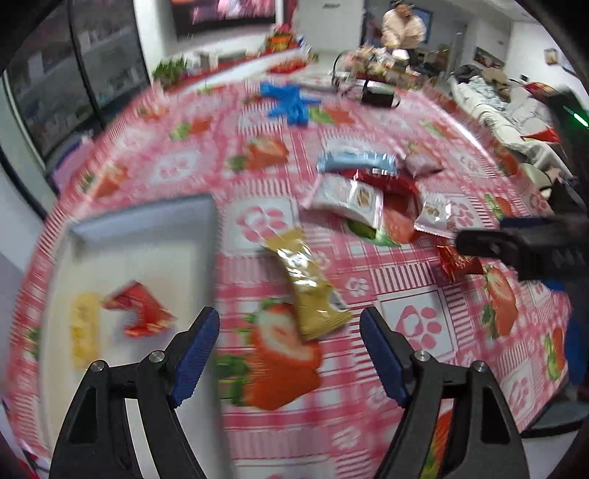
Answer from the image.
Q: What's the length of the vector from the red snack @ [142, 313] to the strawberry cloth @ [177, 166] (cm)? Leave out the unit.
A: 21.9
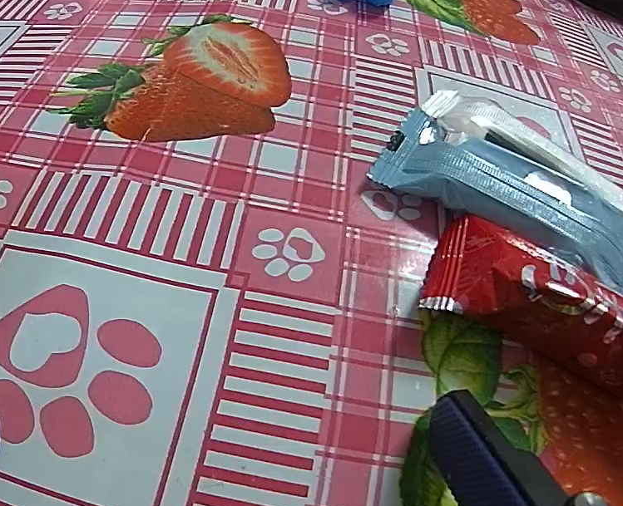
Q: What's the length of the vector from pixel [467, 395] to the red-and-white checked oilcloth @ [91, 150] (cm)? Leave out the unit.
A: 12.9
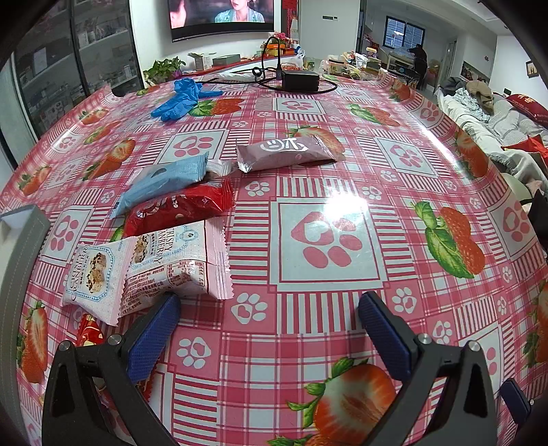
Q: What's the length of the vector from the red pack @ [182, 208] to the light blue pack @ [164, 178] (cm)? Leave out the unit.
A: 3.5
